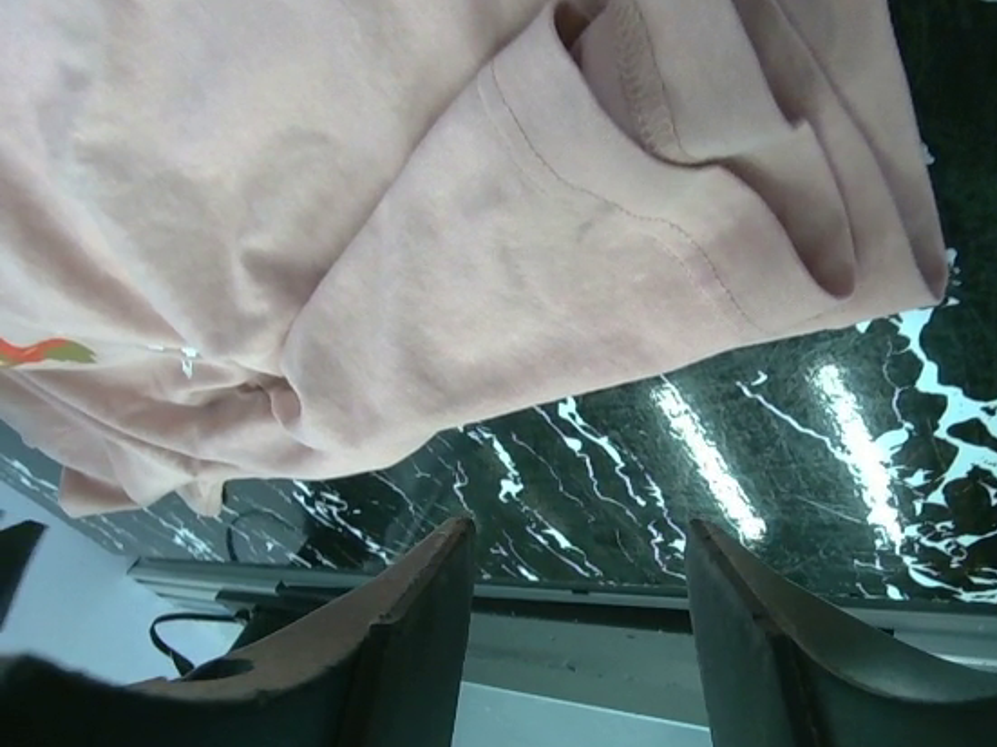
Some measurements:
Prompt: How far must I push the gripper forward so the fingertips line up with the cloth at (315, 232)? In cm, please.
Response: 11.3

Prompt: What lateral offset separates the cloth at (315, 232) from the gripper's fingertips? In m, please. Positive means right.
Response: -0.084

